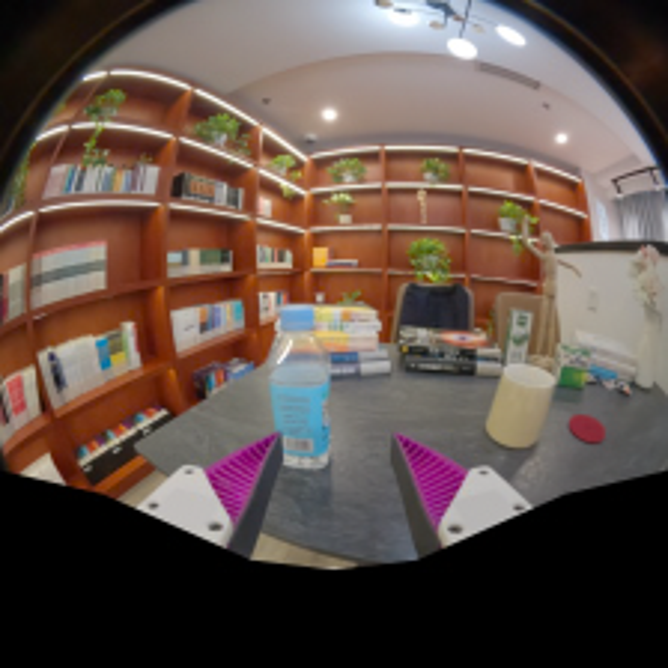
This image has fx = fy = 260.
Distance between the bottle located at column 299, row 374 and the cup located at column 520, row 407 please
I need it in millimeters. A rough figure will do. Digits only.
245
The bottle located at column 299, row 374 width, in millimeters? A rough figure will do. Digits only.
54
